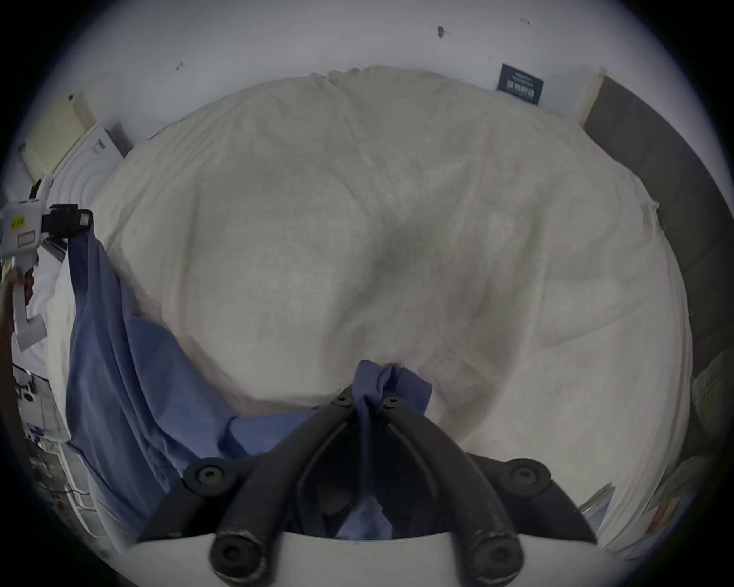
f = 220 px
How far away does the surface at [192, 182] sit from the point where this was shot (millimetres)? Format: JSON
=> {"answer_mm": 209}
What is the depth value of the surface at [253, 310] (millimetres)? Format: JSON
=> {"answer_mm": 140}
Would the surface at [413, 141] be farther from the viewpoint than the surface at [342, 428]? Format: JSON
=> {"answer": true}
